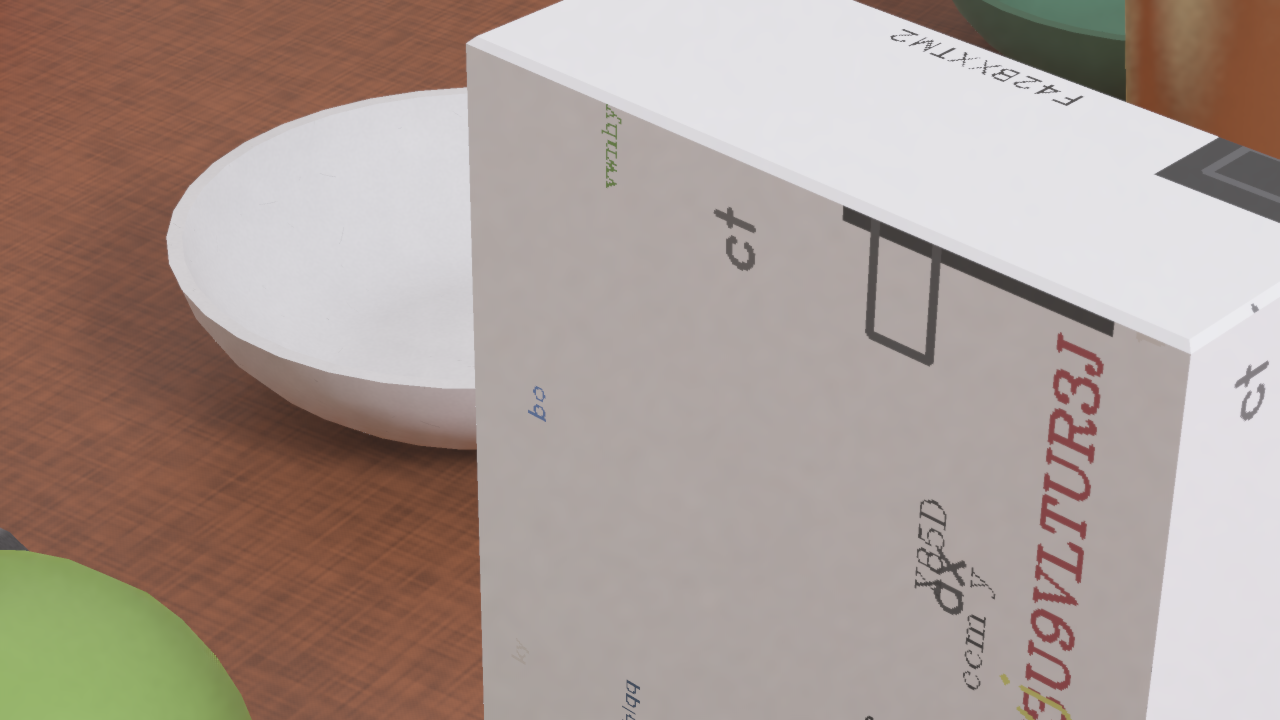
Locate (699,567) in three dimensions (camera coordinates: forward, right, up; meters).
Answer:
(0.302, 0.006, -0.022)

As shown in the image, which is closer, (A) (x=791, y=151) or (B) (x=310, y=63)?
(A) (x=791, y=151)

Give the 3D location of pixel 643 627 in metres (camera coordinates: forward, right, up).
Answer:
(0.313, 0.000, -0.029)

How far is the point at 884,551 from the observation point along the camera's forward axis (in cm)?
28.1

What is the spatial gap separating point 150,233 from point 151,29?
0.355 ft

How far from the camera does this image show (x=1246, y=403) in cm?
25.5

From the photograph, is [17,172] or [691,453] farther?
[17,172]

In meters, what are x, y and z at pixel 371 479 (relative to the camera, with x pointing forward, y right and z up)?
(0.549, -0.051, -0.023)

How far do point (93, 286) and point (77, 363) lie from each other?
0.03 m

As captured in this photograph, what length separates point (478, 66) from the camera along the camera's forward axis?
297 millimetres

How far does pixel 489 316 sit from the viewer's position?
0.31 m

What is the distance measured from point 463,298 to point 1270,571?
34.3 centimetres

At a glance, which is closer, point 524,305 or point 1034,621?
point 1034,621

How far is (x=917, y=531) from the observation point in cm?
27.6

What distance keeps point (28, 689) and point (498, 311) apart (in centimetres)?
10.3

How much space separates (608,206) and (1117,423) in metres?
0.06

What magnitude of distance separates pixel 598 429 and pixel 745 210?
0.128 ft

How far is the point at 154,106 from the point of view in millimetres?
686

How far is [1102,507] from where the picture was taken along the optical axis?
258mm

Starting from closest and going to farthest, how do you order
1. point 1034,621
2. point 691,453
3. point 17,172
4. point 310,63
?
1. point 1034,621
2. point 691,453
3. point 17,172
4. point 310,63

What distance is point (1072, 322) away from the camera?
252mm

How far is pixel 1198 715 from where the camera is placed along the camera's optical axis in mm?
273

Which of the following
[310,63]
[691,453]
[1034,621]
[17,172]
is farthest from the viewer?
[310,63]
